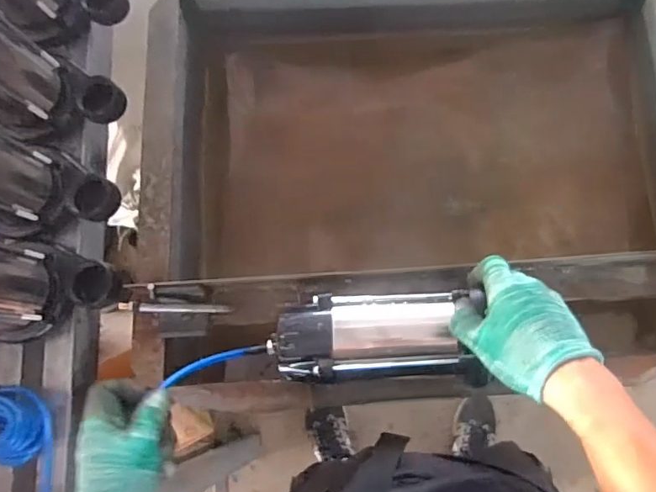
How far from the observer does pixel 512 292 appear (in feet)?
1.362

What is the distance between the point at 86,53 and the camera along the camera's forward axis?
0.759 metres

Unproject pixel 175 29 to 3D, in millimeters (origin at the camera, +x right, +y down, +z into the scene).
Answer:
(-205, -303, 752)

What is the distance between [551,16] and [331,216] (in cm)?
46.5

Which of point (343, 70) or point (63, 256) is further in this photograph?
point (343, 70)

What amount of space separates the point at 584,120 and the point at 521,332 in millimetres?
529

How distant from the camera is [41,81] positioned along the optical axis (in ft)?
2.267

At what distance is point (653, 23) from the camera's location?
68.5 centimetres

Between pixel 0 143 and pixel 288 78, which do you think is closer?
pixel 0 143

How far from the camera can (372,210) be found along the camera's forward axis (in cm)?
84.7

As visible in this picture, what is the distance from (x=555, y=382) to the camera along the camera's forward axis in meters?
0.372

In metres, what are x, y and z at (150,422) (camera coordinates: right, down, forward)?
(-0.152, 0.158, 0.482)

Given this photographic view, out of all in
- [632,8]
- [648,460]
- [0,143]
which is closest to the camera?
[648,460]

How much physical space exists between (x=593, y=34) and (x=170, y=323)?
2.434ft

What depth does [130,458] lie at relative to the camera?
0.455 meters

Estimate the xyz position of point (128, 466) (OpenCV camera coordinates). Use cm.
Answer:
(-16.1, 18.4, 45.1)

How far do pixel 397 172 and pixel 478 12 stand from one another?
0.278m

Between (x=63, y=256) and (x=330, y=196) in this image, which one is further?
(x=330, y=196)

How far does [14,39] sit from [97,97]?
0.100 meters

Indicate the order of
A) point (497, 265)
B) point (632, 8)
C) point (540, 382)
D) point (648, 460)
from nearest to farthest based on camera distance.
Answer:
point (648, 460) < point (540, 382) < point (497, 265) < point (632, 8)

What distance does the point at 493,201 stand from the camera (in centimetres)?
81.3

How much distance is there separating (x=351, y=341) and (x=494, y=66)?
523 millimetres

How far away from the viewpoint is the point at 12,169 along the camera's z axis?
2.105ft
